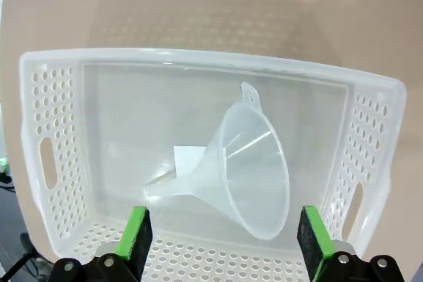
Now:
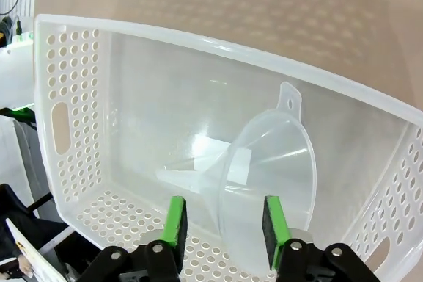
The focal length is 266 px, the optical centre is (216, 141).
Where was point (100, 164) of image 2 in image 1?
[84, 198]
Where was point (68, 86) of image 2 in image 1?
[51, 121]
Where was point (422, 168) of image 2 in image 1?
[367, 119]
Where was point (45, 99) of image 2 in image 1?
[33, 134]
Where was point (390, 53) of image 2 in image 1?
[321, 44]
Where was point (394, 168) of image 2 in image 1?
[346, 132]
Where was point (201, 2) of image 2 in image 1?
[164, 31]
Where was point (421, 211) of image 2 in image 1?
[376, 148]
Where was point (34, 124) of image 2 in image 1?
[0, 183]
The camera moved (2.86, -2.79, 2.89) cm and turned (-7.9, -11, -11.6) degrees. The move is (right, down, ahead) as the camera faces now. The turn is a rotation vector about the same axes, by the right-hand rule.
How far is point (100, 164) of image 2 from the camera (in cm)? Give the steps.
Same point in image 1: (84, 198)
Lens distortion: too large to triangulate
Estimated depth ≈ 28.4 cm
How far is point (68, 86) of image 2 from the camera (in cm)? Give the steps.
Same point in image 1: (51, 121)
Lens distortion: too large to triangulate
Estimated depth ≈ 20.7 cm
